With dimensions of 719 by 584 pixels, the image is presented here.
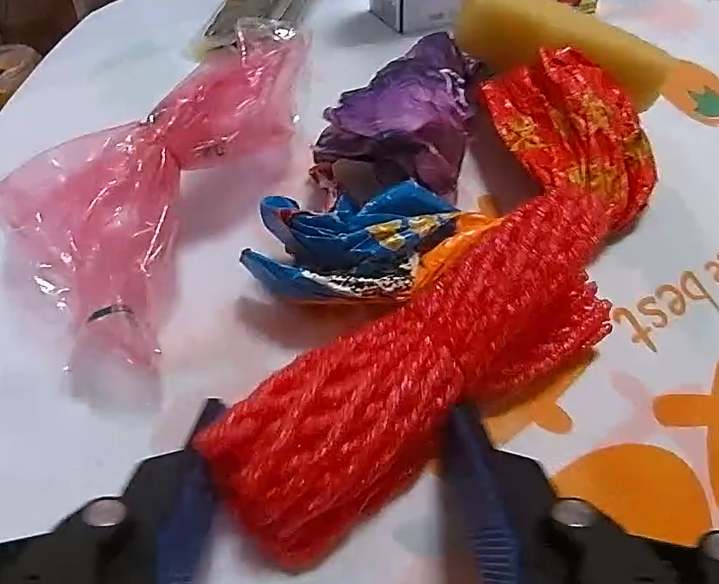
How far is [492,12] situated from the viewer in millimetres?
169

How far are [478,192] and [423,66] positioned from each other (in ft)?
0.153

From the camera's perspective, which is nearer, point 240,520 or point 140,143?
point 240,520

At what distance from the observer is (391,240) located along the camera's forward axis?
0.133 m

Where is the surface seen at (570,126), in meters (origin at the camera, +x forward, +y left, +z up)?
(0.153, -0.067, 0.051)

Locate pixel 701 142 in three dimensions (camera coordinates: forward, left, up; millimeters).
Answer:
(197, -154, 66)

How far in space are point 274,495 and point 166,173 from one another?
90mm

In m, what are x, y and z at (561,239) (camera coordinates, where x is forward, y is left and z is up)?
(0.130, -0.052, 0.013)

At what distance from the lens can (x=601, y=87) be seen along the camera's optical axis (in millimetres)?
159

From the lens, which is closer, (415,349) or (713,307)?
(415,349)

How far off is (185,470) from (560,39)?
17.4cm

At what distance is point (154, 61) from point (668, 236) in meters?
0.236

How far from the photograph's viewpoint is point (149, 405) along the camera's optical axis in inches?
5.02

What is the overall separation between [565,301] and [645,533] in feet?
0.207

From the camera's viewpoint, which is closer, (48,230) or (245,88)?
(48,230)

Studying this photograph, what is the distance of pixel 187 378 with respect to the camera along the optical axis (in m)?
0.133

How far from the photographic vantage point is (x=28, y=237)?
0.120m

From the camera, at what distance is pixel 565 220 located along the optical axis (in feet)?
0.439

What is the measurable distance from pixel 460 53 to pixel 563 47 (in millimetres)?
41

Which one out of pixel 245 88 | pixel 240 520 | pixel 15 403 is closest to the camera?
pixel 240 520

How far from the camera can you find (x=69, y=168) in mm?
130

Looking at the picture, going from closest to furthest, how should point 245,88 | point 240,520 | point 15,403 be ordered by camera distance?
point 240,520 < point 15,403 < point 245,88

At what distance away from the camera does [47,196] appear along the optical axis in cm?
12.5
